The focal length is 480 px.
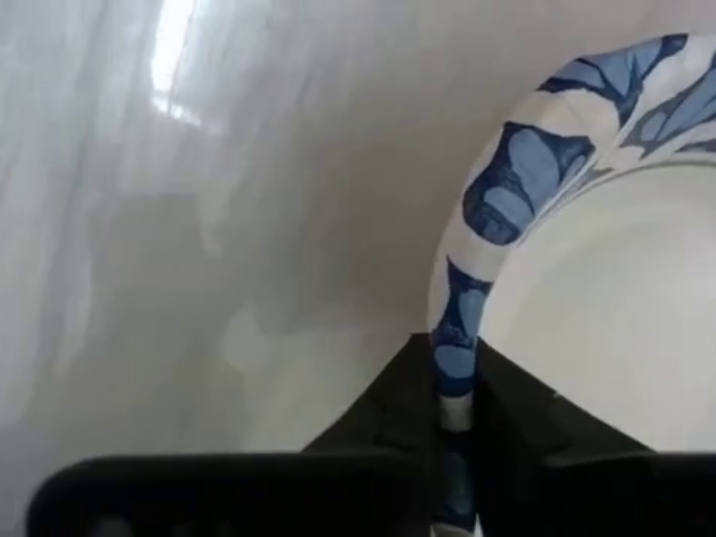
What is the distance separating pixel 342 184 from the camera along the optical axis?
0.118 metres

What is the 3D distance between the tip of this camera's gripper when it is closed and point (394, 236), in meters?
0.034

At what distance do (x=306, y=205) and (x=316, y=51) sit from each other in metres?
0.035

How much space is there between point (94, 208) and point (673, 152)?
138mm

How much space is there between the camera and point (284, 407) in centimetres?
13.8

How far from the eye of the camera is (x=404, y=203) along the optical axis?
121 millimetres

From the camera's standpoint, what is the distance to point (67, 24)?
0.102 meters

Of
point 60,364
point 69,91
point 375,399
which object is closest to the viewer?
point 375,399

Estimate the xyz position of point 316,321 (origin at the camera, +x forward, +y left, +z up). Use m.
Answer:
(0.130, 0.011, -0.014)

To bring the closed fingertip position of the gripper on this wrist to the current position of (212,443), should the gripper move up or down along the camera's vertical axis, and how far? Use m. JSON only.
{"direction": "down", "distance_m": 0.029}

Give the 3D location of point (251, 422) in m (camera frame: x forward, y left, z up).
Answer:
(0.138, 0.030, -0.043)

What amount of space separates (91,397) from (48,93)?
0.074 metres

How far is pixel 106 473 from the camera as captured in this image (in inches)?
1.45

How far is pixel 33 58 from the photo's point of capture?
0.104m

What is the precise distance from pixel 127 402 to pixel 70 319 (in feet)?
0.085

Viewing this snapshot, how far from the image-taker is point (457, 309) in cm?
7.9

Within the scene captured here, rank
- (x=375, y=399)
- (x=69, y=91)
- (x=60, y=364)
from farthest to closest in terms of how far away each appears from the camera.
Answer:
(x=60, y=364) > (x=69, y=91) > (x=375, y=399)

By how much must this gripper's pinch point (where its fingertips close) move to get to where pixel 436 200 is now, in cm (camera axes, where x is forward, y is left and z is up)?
(1.3, 0.0, 3.7)

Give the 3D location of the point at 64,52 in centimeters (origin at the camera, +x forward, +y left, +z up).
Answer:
(10.4, 6.0, 4.4)

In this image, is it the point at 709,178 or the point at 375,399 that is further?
the point at 709,178

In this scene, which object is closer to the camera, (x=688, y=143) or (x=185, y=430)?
(x=688, y=143)

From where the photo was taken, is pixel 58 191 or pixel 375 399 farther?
pixel 58 191

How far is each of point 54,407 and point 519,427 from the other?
4.81 inches

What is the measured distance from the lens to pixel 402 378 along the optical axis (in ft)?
0.268

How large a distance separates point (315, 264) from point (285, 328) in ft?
0.064

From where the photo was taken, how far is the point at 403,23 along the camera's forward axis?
108 mm

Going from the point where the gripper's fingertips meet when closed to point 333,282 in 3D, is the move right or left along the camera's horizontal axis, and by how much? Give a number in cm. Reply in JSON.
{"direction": "left", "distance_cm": 2.6}
